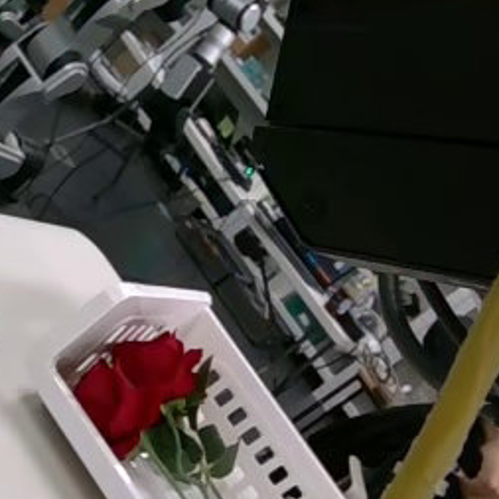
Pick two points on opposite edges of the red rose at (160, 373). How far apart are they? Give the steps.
Real size ≈ 5.8 cm
Edges: (154, 340), (167, 404)
Size in the image = √((167 − 154)² + (404 − 340)²) = 65 px
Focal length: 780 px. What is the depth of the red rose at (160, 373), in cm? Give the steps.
Depth = focal length × real size ÷ size in the image = 780 × 5.8 ÷ 65 = 69.6 cm
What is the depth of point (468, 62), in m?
0.114
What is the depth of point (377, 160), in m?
0.124
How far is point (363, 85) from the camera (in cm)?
12.4
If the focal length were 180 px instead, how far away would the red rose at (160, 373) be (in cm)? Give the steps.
Depth = focal length × real size ÷ size in the image = 180 × 5.8 ÷ 65 = 16.1 cm
